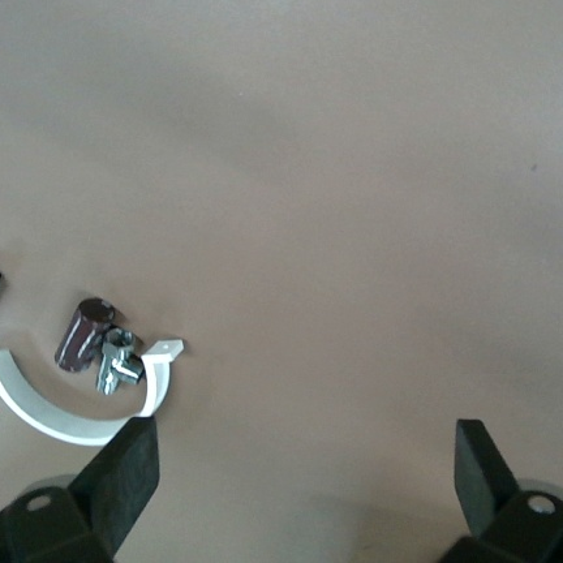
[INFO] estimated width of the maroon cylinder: 2.8 cm
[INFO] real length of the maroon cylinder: 6.8 cm
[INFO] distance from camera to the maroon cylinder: 40.6 cm
